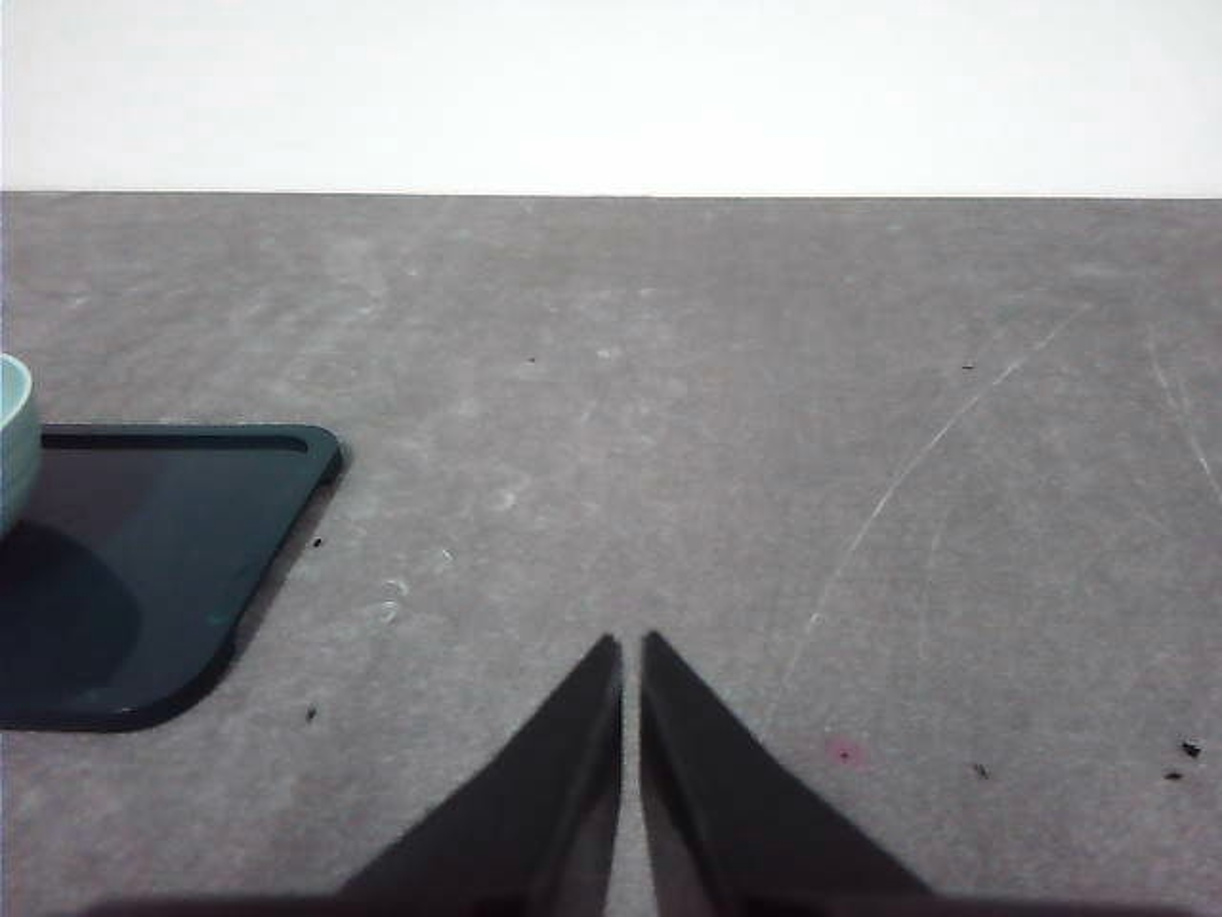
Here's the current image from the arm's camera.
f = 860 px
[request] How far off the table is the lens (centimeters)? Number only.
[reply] 20.9
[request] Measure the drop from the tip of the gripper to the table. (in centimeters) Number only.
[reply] 11.5
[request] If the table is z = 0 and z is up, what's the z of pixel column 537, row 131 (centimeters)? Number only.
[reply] 4.7
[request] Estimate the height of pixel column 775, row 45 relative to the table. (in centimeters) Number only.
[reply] 10.4
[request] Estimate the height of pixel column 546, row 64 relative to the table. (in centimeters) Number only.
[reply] 9.2
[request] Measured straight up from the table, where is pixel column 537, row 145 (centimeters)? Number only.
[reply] 3.7
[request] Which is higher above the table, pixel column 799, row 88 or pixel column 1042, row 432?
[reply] pixel column 799, row 88
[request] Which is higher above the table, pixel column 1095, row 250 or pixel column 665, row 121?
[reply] pixel column 665, row 121
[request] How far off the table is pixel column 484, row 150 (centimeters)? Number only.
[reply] 3.3
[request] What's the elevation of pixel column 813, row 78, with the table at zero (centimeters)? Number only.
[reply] 8.3
